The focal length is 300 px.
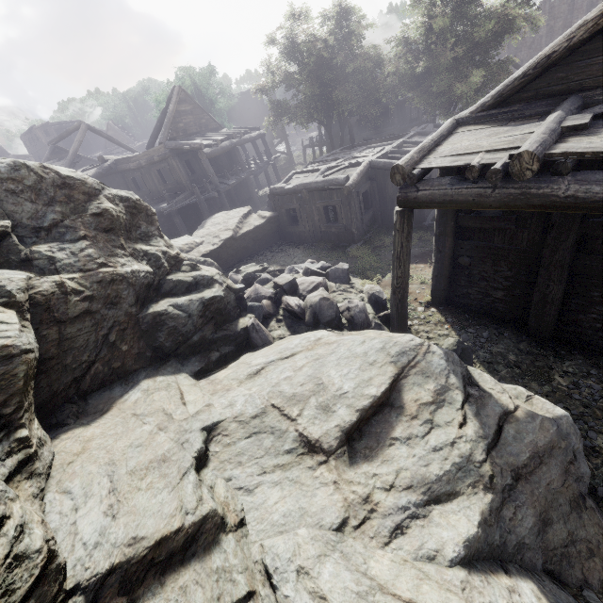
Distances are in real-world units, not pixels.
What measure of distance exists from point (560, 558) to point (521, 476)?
103 cm

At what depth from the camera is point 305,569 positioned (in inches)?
127

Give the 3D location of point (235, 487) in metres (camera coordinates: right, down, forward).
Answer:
(-0.93, 2.62, 4.24)

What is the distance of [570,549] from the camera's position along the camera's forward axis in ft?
13.5

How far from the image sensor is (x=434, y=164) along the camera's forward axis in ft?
19.3

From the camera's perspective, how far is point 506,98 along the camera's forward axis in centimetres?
616

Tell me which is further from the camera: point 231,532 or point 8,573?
point 231,532

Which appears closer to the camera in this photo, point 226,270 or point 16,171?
point 16,171

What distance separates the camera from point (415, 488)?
412cm

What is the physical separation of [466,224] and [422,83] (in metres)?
18.4

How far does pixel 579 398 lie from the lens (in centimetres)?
597

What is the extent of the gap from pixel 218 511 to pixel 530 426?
4663 mm

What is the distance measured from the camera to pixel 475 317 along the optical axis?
27.5 ft

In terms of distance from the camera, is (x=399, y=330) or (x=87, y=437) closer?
(x=87, y=437)

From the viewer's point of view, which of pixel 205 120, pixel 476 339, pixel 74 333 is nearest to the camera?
pixel 74 333

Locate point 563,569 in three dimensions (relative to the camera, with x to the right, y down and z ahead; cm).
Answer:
(350, 357, 402)

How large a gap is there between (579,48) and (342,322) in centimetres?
688

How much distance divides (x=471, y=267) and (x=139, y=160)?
68.2ft

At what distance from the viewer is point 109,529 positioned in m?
3.20

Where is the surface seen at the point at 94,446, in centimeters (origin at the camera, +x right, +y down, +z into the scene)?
(-285, 199, 416)

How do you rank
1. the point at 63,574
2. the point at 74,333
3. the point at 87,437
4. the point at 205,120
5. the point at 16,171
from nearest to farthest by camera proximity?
the point at 63,574, the point at 87,437, the point at 74,333, the point at 16,171, the point at 205,120

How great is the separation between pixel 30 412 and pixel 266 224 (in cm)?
1302

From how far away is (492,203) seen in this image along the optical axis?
5.16 m
